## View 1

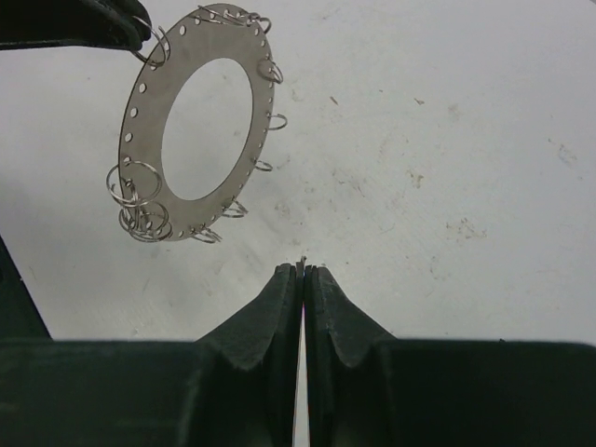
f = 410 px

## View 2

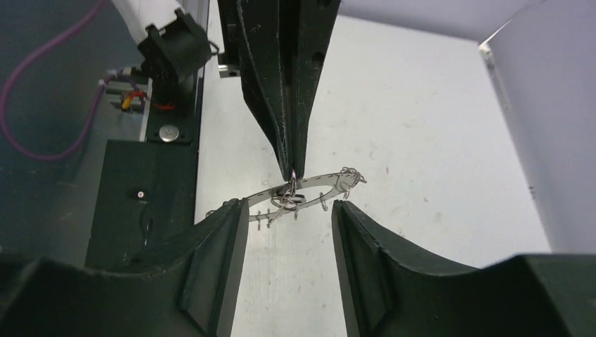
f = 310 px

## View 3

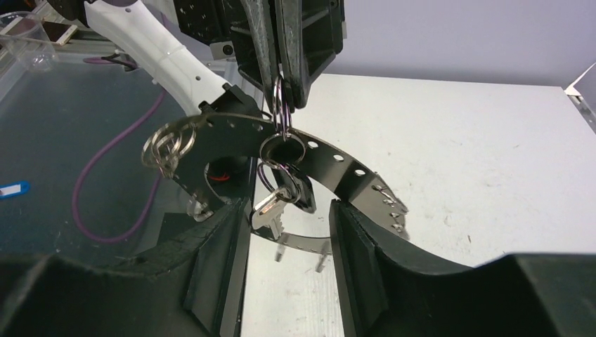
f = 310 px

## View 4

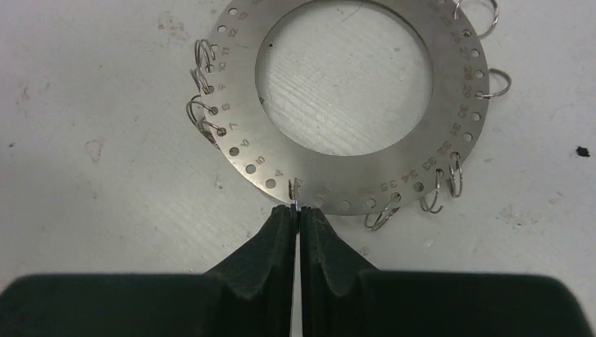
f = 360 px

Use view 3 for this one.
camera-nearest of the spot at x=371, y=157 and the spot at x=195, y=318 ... the spot at x=195, y=318
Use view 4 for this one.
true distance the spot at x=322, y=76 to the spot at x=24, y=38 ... 0.171 metres
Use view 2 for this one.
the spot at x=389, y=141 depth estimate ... 0.614 metres
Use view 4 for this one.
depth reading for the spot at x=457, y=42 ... 0.177 metres
